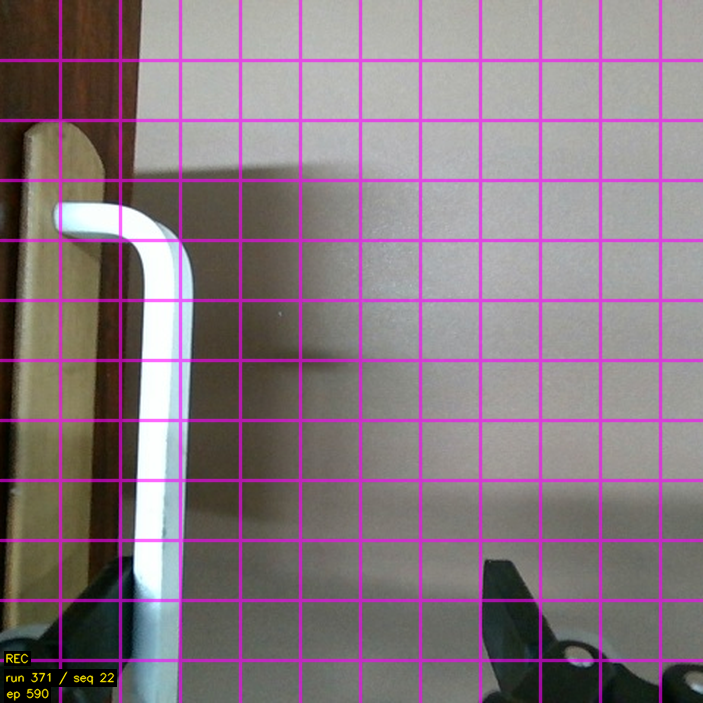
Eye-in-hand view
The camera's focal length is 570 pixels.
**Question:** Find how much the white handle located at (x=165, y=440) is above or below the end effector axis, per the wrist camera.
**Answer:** Up by 46 millimeters

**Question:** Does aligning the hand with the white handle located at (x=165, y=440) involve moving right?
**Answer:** Nope

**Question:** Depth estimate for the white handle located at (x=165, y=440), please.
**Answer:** About 132 millimeters

